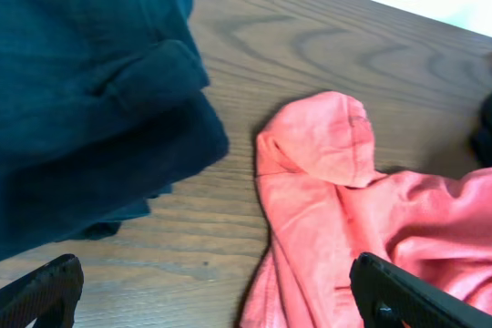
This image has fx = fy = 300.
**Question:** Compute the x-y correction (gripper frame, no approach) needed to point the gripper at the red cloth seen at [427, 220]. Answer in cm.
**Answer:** 23.6 cm right; 12.9 cm down.

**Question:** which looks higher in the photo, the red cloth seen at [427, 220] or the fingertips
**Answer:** The red cloth seen at [427, 220].

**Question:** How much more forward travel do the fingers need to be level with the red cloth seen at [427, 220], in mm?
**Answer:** 199 mm.

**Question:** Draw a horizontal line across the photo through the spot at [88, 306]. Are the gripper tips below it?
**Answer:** No.

